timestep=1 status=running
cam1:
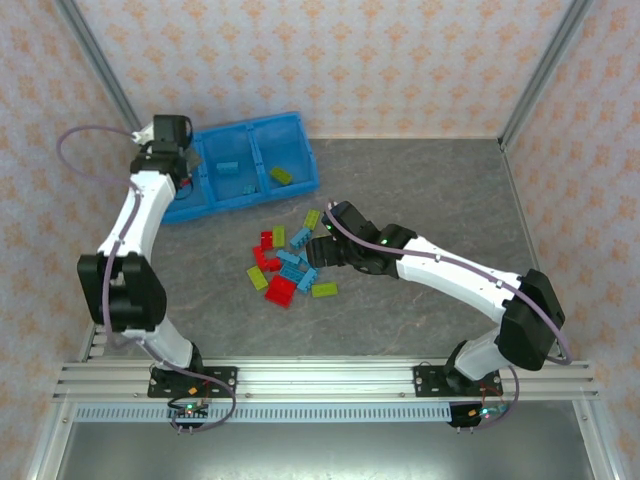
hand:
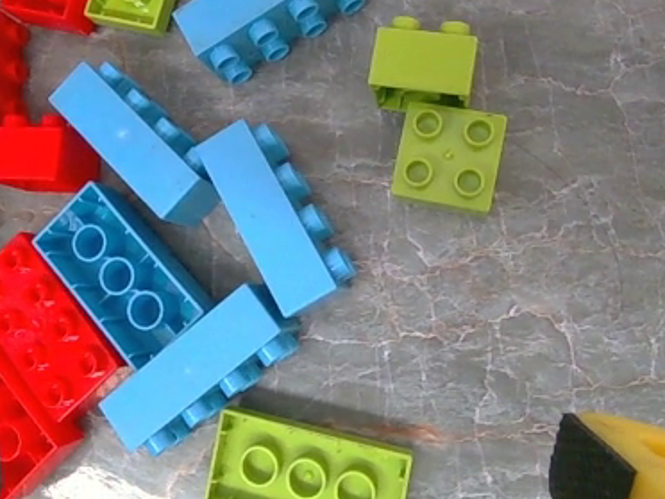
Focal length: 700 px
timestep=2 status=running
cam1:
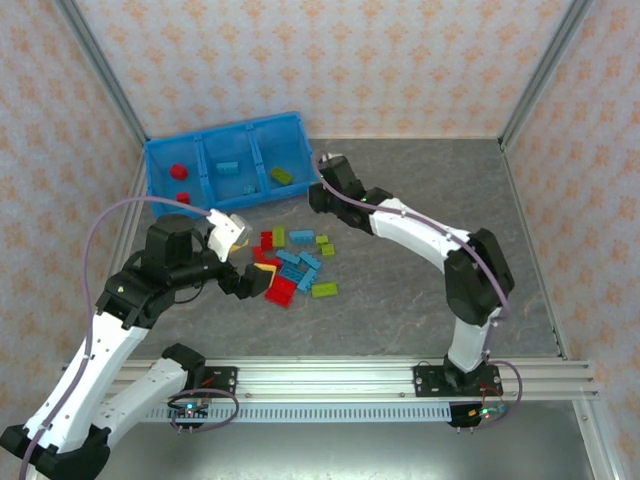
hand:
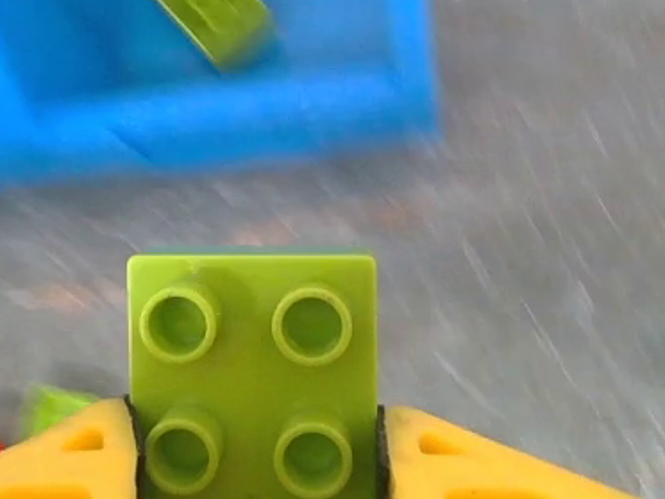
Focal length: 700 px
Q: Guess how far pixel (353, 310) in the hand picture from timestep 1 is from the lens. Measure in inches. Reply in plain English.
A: Somewhere near 9.7 in.
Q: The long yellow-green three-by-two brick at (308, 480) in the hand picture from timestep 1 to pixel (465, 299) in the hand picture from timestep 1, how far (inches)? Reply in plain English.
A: Close to 3.1 in.
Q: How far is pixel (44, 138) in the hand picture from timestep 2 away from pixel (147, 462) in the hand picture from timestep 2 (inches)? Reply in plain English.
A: Looks like 7.7 in.
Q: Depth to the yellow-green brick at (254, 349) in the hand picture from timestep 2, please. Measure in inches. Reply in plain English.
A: Looks like 3.5 in.
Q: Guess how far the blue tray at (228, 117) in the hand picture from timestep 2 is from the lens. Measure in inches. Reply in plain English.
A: Its depth is about 9.2 in.
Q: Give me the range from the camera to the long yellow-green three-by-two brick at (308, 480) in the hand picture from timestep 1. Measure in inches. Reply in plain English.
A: Close to 9.3 in.
